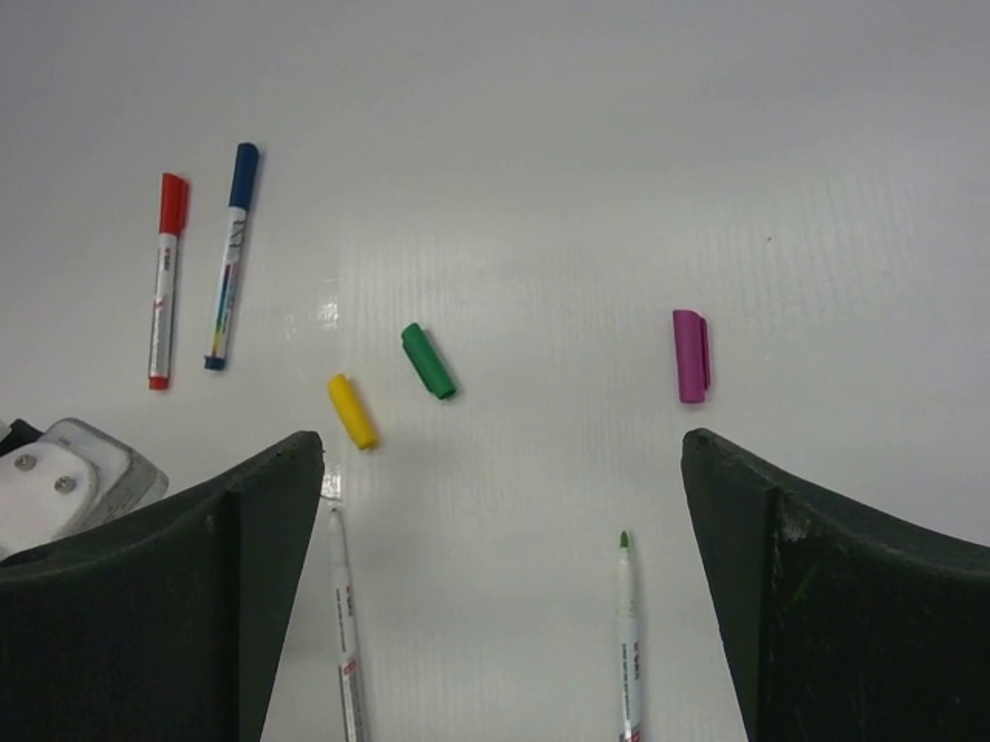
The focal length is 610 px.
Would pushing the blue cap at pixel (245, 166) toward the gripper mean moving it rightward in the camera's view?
yes
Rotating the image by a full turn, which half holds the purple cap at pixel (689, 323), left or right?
right
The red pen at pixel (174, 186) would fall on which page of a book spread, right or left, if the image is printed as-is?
left
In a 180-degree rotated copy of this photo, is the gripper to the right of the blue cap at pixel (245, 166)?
no
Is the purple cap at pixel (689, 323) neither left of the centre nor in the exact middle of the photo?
yes
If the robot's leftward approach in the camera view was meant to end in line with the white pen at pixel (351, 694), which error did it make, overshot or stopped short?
stopped short
